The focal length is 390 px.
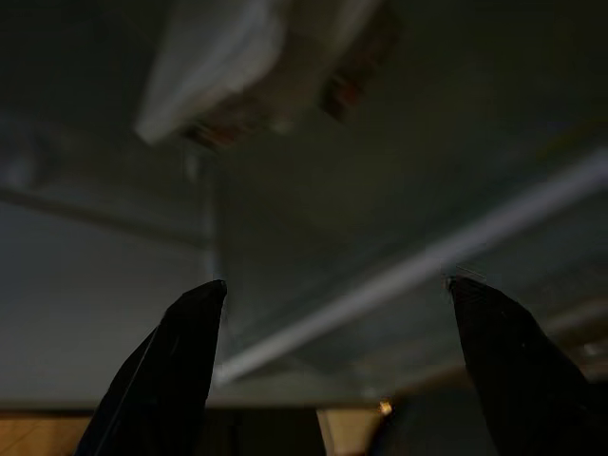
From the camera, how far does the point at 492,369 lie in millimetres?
84

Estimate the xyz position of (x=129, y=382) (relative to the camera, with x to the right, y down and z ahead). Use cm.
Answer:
(-3.3, 3.0, 7.2)

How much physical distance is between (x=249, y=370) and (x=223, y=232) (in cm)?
13.5

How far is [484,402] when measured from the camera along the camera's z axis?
0.288 ft

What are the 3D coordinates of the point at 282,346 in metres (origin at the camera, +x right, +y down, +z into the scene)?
(-0.015, 0.088, 0.271)

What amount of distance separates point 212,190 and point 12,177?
0.149m

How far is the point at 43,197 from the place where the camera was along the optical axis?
29.3cm

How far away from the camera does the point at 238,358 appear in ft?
0.923

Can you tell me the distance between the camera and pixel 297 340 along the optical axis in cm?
26.9

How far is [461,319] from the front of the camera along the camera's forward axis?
0.104 metres

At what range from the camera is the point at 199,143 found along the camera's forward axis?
302 millimetres

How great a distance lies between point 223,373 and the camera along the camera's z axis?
288mm

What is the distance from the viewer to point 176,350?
7.9cm

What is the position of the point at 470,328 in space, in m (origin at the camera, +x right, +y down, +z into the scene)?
(0.043, 0.027, 0.097)
